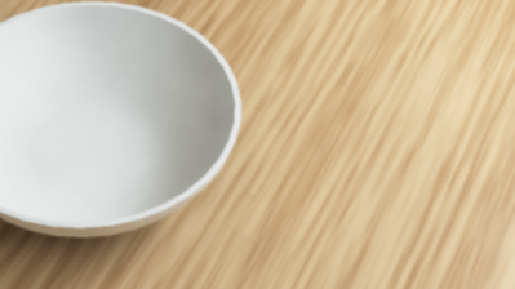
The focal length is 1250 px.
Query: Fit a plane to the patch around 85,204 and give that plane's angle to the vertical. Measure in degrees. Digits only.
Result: 88
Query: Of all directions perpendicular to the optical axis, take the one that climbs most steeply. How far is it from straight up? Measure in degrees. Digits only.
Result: 48
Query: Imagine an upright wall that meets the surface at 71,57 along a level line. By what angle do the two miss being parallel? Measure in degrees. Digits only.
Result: 52
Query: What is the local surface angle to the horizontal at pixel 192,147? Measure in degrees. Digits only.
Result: 34
